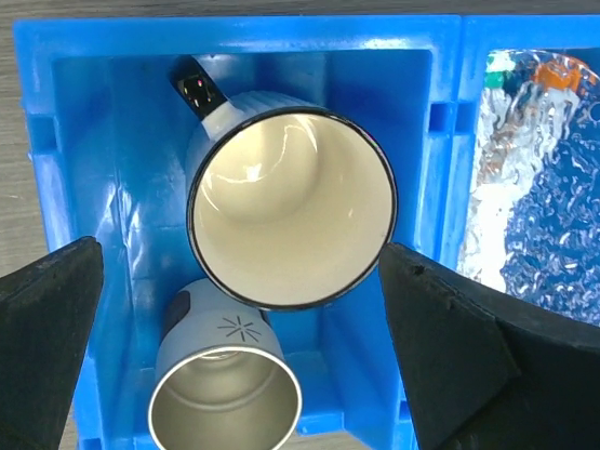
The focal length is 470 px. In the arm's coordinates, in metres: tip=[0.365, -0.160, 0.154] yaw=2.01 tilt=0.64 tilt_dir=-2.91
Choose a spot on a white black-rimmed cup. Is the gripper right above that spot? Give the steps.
White black-rimmed cup: pixel (290, 176)
Where the gripper would land: (210, 172)
Offset right in the picture: about 0.045 m
Offset up in the picture: about -0.003 m
Picture right, in the arm's axes = (cos(yaw), sin(yaw)) = (cos(2.01), sin(2.01)) = (-0.425, 0.905)
Picture up, in the arm's axes = (-sin(yaw), cos(yaw)) = (-0.905, -0.425)
Move = offset right * picture right + offset up * picture up = 0.045 * (-0.425, 0.905) + (-0.003) * (-0.905, -0.425) = (-0.016, 0.042) m
Target = tip + move = (0.365, -0.160) + (-0.016, 0.042) = (0.349, -0.118) m
Length of the move = sqrt((-0.016)^2 + 0.042^2) = 0.045 m
Lined up (within 0.02 m)? 0.045 >= 0.02, so no
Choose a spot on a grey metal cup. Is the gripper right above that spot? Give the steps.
Grey metal cup: pixel (226, 395)
Where the gripper would land: (210, 172)
Offset right in the picture: about 0.004 m
Offset up in the picture: about -0.127 m
Picture right, in the arm's axes = (cos(yaw), sin(yaw)) = (cos(2.01), sin(2.01)) = (-0.425, 0.905)
Picture up, in the arm's axes = (-sin(yaw), cos(yaw)) = (-0.905, -0.425)
Move = offset right * picture right + offset up * picture up = 0.004 * (-0.425, 0.905) + (-0.127) * (-0.905, -0.425) = (0.113, 0.058) m
Target = tip + move = (0.365, -0.160) + (0.113, 0.058) = (0.478, -0.102) m
Length of the move = sqrt(0.113^2 + 0.058^2) = 0.127 m
Lined up (within 0.02 m)? 0.127 >= 0.02, so no
